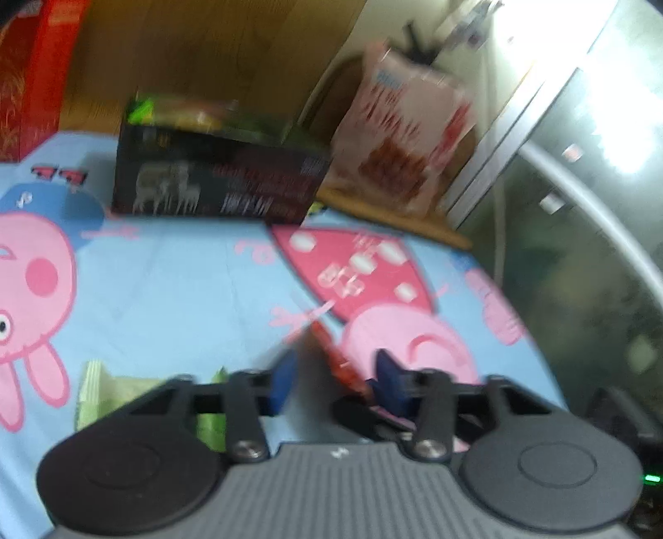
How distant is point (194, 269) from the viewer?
0.21 m

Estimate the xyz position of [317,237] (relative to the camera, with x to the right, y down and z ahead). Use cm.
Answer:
(-2.4, -5.0, 32.3)

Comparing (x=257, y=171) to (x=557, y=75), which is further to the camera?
(x=557, y=75)

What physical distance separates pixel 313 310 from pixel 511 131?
0.59 meters

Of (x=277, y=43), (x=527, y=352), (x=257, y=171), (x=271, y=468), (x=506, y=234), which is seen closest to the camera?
(x=271, y=468)

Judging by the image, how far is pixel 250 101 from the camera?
0.37 m

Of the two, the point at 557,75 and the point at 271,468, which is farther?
the point at 557,75

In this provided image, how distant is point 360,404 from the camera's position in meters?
0.16

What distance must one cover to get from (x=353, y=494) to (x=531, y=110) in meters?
0.71

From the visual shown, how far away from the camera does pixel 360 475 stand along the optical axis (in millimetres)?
50

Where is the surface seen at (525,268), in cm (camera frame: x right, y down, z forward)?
(36.2, -3.1, 52.3)

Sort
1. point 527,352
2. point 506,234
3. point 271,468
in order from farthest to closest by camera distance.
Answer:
point 506,234 → point 527,352 → point 271,468

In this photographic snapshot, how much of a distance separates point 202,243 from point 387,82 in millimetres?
332

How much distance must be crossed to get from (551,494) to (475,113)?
0.55 metres

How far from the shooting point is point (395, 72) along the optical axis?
1.180ft

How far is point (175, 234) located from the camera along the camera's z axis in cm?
22.7

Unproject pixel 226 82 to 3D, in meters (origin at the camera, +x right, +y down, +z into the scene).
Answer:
(-0.153, -0.273, 0.331)

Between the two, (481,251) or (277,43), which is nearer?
(277,43)

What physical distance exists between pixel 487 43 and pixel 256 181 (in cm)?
53.3

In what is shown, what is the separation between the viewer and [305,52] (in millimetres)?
331

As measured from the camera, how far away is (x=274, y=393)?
4.00 inches

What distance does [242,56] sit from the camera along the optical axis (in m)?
0.31

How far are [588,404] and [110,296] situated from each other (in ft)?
2.18
